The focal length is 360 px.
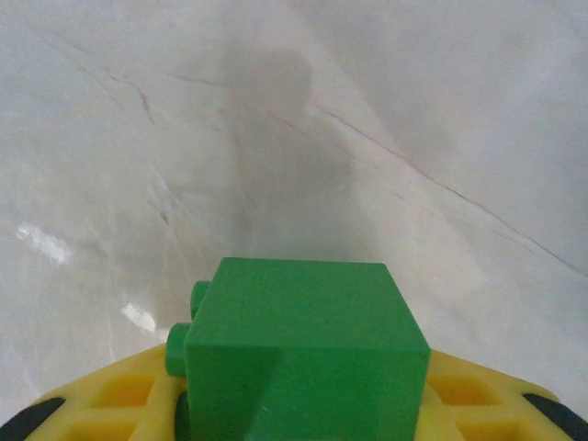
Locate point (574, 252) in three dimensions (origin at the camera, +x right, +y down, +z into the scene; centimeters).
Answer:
(8.7, 0.9, 10.9)

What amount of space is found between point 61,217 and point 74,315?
0.028 m

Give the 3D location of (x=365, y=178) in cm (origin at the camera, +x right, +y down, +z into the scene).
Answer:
(2.0, -1.1, 9.5)

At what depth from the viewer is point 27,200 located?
0.285ft

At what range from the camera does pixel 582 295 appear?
0.114 m

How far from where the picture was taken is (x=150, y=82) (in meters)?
0.082

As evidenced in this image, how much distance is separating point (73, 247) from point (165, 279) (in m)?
0.024

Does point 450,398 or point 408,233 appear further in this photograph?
point 408,233

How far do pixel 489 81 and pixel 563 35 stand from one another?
0.021 m

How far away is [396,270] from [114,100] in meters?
0.085

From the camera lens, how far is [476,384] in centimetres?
6.6

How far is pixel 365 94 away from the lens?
0.088 metres

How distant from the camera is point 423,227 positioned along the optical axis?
3.96 inches

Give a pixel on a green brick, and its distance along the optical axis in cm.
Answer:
[298,348], 5.5 cm

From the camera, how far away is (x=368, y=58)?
0.085m

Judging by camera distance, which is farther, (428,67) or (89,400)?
(428,67)

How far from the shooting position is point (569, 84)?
0.304 feet

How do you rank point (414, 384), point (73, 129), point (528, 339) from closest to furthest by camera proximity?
point (414, 384) → point (73, 129) → point (528, 339)
